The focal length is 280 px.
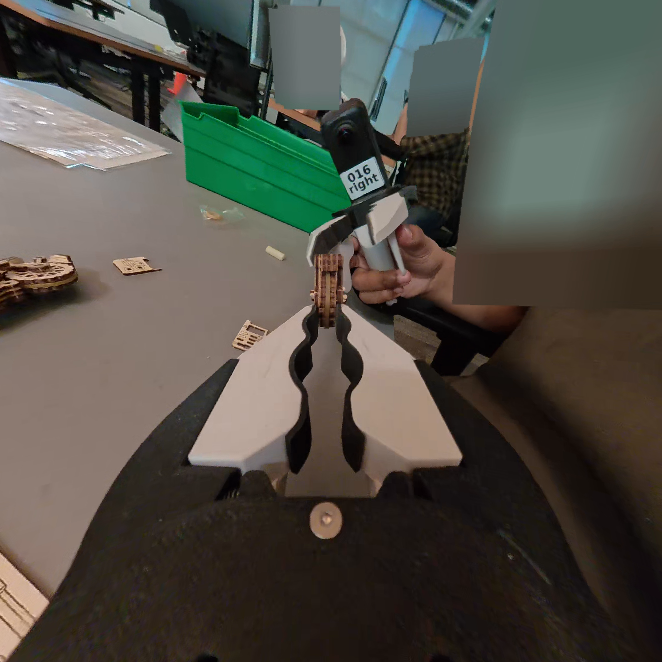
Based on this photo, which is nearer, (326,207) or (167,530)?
(167,530)

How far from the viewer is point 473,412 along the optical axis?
0.248 ft

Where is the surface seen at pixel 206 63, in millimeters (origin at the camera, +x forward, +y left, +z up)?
(2613, 1170, 2519)

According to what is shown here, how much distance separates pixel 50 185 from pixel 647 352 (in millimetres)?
542

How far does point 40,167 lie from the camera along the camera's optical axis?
12.74 inches

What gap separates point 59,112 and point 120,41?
2140 mm

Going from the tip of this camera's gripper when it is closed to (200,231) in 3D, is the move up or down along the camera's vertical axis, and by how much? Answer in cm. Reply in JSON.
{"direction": "up", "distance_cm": 11.2}

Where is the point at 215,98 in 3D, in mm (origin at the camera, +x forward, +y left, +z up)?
(2619, 1088, 2193)

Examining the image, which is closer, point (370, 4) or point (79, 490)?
point (79, 490)

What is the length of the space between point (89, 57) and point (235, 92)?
50.69 inches

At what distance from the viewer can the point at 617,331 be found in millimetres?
190

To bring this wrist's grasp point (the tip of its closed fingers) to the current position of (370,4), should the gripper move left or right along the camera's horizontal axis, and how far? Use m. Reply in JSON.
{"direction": "right", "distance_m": 0.657}

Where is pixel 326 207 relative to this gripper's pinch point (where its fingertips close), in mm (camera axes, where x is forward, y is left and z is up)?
(296, 8, 186)

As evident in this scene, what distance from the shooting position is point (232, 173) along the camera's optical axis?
0.434m

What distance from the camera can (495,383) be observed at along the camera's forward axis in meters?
0.272

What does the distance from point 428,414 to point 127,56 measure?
3.101m

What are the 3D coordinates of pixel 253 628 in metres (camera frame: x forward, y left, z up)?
(0.039, 0.011, -0.042)

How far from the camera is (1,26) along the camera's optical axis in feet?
4.802

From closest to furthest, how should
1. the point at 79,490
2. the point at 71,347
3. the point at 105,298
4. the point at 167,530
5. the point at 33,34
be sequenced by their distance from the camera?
the point at 167,530 < the point at 79,490 < the point at 71,347 < the point at 105,298 < the point at 33,34

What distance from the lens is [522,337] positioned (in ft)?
0.843

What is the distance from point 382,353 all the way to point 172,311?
21.0 cm

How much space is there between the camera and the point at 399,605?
0.134 ft

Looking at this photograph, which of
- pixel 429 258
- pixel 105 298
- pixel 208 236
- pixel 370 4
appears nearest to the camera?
pixel 105 298

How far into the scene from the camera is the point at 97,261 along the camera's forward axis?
24.8 cm

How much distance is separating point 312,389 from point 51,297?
0.206 meters

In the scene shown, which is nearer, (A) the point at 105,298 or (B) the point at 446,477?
(B) the point at 446,477

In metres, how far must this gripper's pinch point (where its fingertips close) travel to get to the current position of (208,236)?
0.271
